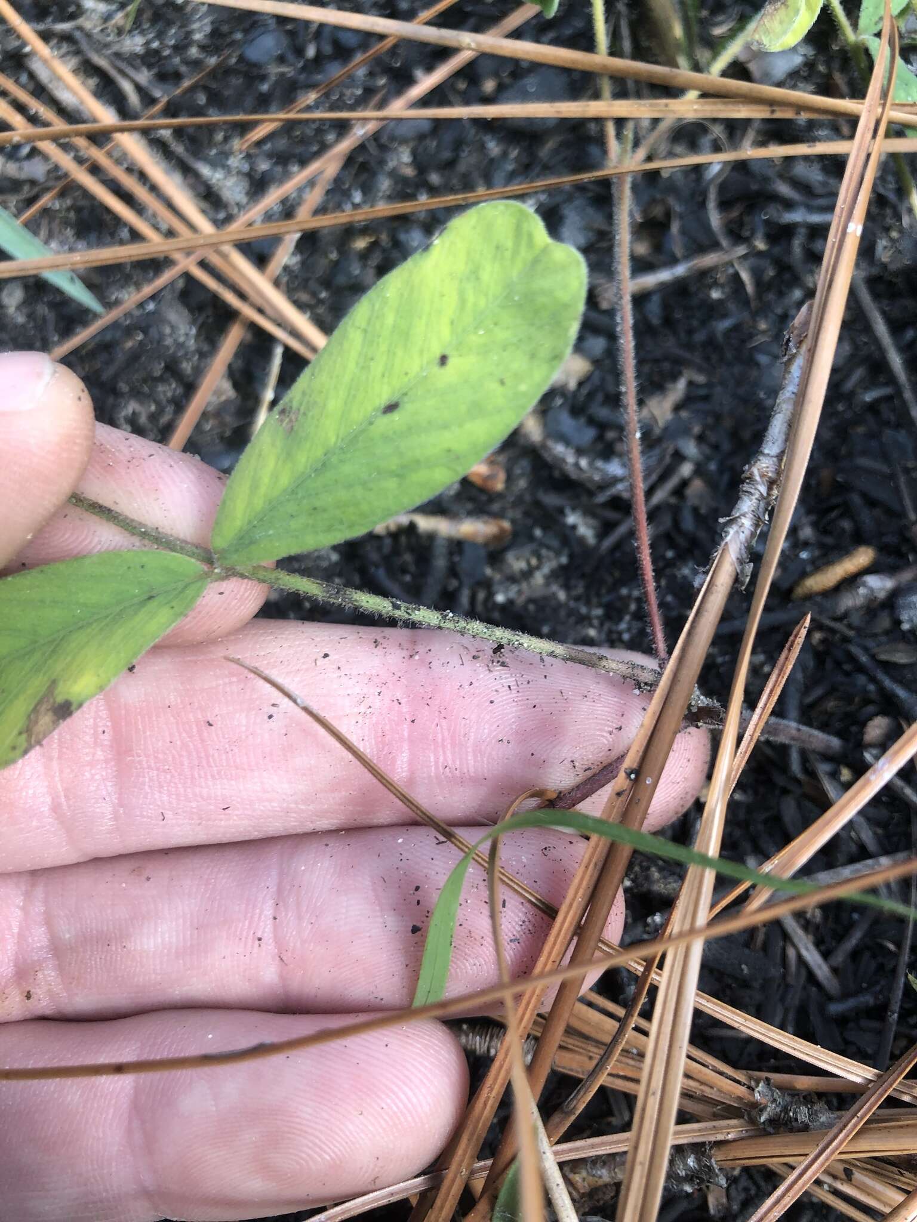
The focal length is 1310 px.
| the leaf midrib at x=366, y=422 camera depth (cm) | 9.6 |
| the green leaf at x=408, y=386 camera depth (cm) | 9.5 |
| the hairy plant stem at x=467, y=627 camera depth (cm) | 10.9 |
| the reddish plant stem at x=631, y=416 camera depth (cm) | 11.5 |
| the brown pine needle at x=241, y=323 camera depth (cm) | 13.8 |
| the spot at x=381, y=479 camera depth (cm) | 9.5 |
